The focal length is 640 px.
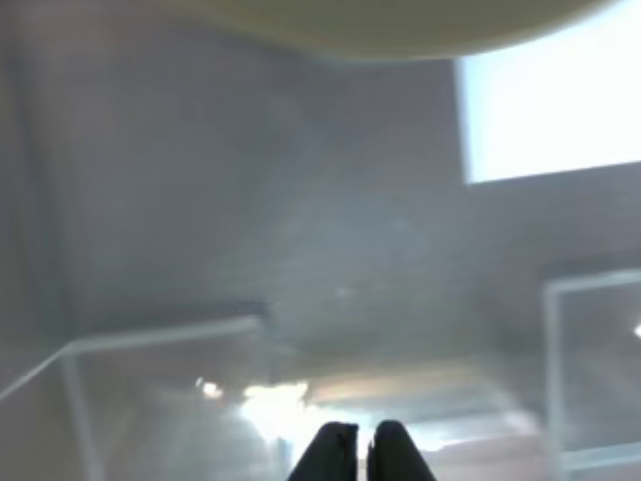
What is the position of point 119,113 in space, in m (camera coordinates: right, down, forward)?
(-0.065, -0.041, 0.210)

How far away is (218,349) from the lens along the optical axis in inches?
9.14

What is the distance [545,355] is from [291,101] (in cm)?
13.1

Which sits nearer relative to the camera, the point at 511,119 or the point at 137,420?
the point at 511,119

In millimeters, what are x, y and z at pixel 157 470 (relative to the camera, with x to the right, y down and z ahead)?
(-61, 86, 244)

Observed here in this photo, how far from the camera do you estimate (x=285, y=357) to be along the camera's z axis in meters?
0.234

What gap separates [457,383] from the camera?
23.8 cm

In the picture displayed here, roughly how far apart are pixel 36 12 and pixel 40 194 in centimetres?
5.8

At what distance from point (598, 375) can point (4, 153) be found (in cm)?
22.4

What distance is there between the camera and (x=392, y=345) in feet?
0.766

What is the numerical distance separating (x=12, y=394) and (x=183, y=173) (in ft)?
0.336

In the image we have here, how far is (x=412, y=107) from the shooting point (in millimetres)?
211

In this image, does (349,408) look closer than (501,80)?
No

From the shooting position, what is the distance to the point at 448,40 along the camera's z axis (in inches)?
5.16

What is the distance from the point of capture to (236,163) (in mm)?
216

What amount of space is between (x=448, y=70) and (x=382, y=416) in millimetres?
127

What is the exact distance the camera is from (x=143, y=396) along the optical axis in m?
0.236

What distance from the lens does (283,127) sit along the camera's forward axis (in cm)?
21.3

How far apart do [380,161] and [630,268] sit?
3.95 inches

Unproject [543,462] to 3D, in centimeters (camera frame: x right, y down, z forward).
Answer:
(8.7, 8.6, 24.8)

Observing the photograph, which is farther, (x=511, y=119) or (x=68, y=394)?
(x=68, y=394)
